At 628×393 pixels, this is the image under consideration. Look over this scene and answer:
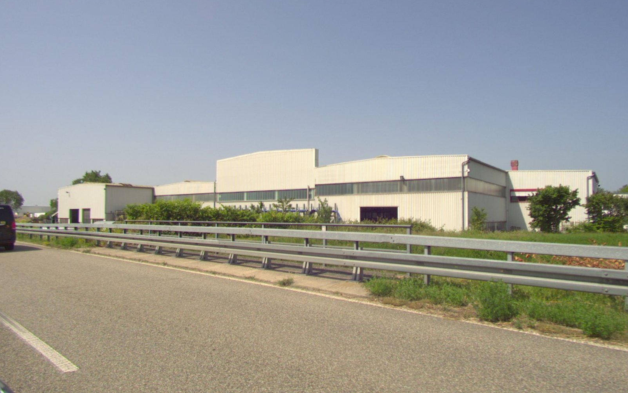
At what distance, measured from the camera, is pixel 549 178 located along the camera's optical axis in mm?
51034

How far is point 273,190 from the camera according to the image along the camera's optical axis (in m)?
56.3

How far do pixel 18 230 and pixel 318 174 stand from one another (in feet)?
129

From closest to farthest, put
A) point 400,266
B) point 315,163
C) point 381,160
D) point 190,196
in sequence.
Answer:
point 400,266
point 381,160
point 315,163
point 190,196

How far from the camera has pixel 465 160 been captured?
39997mm

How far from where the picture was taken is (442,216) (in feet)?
135

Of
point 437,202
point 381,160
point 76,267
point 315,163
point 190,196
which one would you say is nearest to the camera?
point 76,267

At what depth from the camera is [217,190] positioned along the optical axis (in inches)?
2516

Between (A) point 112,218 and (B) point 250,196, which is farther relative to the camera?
(A) point 112,218

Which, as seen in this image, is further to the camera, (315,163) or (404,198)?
(315,163)

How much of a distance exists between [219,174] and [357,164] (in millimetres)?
26075

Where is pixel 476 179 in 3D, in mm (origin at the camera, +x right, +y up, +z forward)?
(17569, 1756, 42412)

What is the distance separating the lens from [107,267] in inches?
457

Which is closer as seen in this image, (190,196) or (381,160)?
(381,160)

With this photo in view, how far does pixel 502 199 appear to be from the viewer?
5191 cm

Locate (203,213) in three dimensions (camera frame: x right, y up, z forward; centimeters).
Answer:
(-578, -87, 2060)

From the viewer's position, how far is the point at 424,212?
4244 cm

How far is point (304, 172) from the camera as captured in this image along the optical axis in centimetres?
5290

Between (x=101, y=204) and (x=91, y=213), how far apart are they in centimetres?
399

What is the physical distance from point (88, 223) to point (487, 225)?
69206 millimetres

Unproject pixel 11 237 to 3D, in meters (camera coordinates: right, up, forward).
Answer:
(-10.68, -1.41, 13.83)

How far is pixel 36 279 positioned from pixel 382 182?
1541 inches

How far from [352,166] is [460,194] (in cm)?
1347
